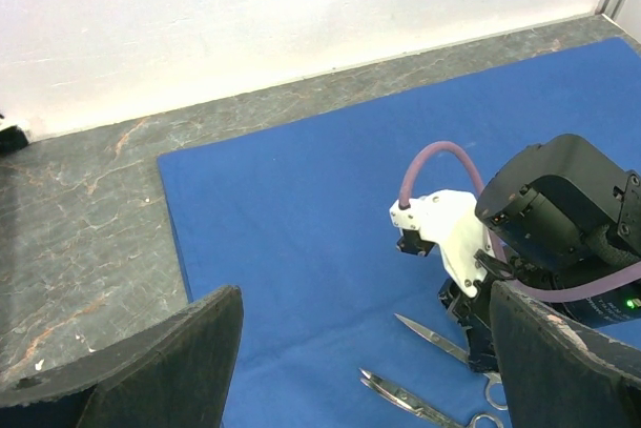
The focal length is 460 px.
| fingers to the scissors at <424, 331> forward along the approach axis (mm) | 131 |
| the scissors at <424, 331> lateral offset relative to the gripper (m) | 0.05 right |
